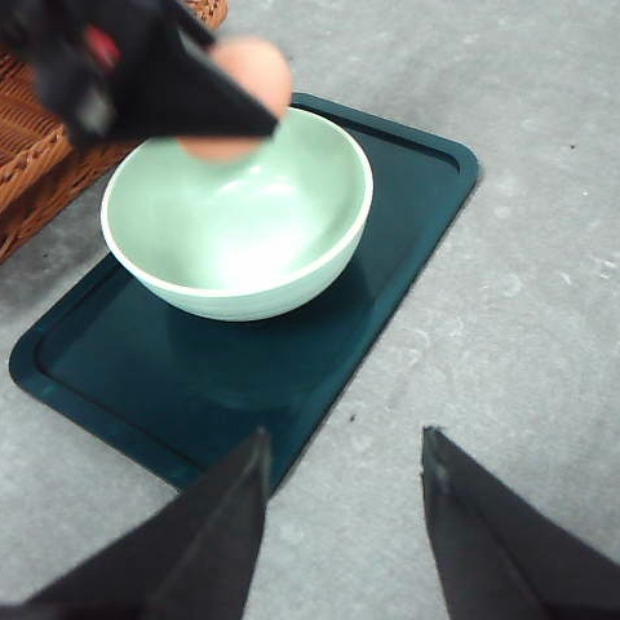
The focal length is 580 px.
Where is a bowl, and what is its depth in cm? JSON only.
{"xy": [243, 220], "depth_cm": 33.8}
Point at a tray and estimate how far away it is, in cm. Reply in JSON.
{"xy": [358, 337], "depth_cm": 30.5}
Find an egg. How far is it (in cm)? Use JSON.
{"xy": [258, 70], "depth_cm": 24.3}
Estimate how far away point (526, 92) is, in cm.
42.3
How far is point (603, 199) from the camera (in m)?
0.360
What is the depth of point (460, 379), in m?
0.295
